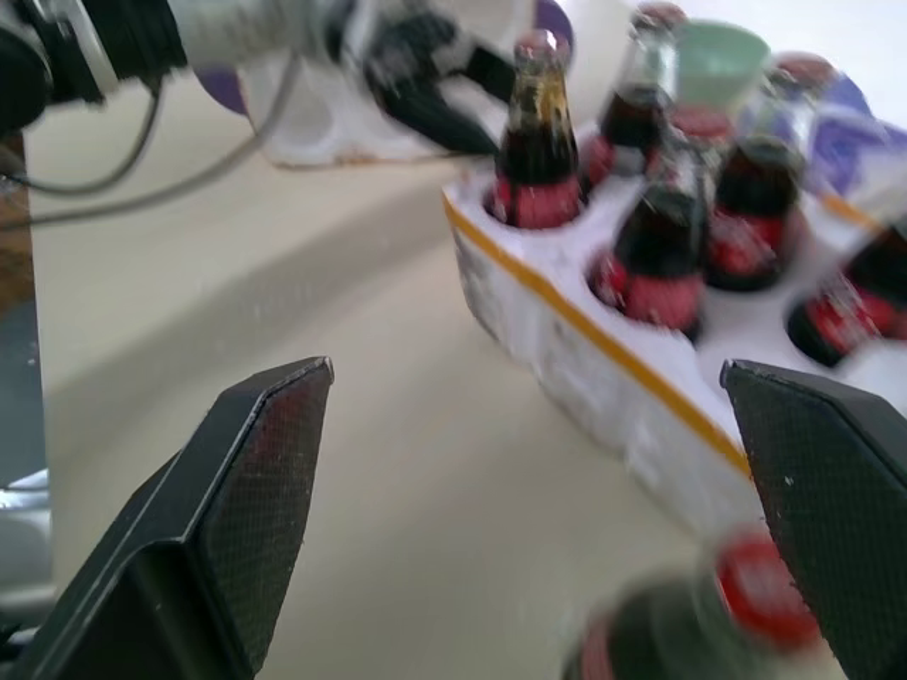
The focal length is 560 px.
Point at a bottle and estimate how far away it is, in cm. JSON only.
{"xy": [757, 220], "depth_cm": 28.2}
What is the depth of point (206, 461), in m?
0.064
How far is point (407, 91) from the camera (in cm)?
30.1
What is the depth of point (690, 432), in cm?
24.6
